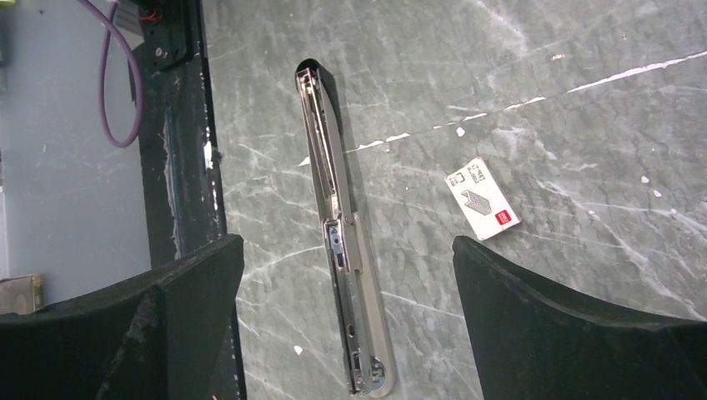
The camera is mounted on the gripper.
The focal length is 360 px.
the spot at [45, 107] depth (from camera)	56.1 centimetres
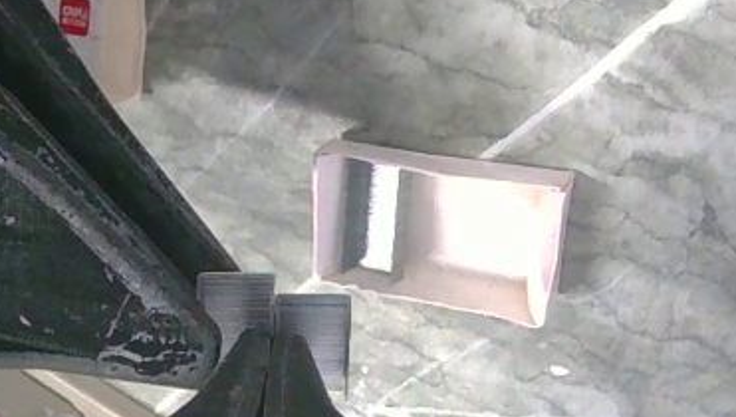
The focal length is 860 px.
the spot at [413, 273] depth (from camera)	19.5 centimetres
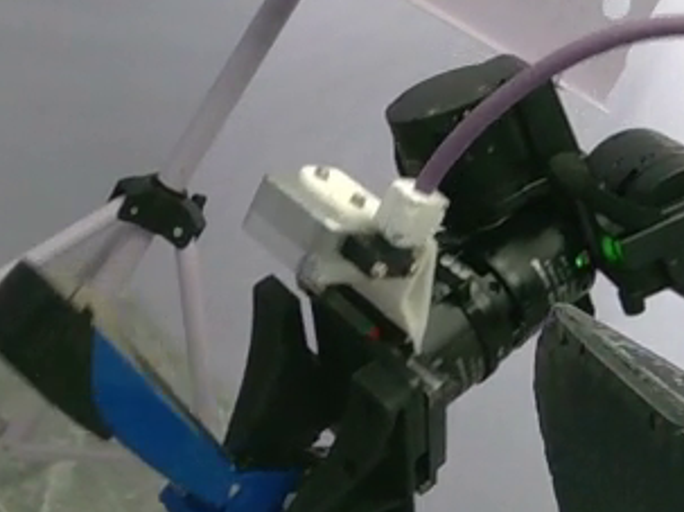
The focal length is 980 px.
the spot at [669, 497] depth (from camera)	9.9 centimetres
